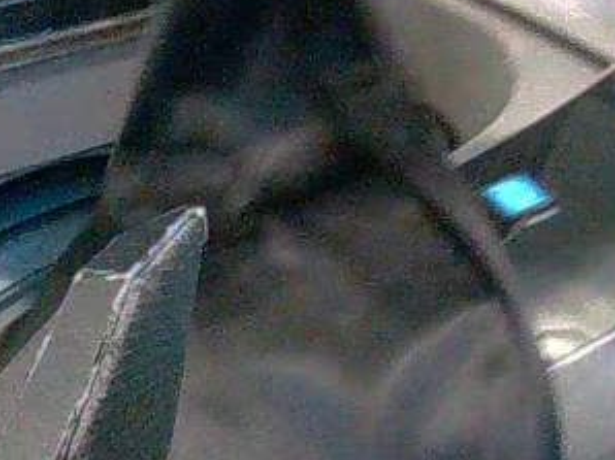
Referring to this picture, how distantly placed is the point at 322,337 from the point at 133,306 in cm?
14.5

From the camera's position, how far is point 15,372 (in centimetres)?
7.8

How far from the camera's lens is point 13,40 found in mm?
480

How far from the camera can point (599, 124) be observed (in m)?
0.300

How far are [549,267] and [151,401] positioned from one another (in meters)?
0.175

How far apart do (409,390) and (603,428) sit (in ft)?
0.165

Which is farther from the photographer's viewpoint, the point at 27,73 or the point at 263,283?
the point at 27,73

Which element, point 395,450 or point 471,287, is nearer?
point 395,450

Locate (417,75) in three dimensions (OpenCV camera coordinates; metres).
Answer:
(0.061, -0.086, 0.456)

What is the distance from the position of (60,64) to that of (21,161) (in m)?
0.063

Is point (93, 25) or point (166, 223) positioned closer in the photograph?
point (166, 223)

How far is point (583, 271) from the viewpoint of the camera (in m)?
0.240

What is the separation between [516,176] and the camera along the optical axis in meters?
0.277

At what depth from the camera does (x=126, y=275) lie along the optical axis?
0.087 metres

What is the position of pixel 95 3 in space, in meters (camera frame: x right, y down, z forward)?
(-0.125, -0.135, 0.488)

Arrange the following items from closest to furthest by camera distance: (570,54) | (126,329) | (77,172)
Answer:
(126,329) → (570,54) → (77,172)

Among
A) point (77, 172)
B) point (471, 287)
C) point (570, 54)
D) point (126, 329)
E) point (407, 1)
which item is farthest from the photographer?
point (77, 172)

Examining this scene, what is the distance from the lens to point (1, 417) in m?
0.074

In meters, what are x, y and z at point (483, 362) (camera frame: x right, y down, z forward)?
(0.045, 0.033, 0.218)

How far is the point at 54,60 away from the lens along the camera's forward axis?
48.2cm

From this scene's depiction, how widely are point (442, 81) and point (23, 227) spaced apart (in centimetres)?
28.5

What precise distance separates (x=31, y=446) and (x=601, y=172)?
242 millimetres

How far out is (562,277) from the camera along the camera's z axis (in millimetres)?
238
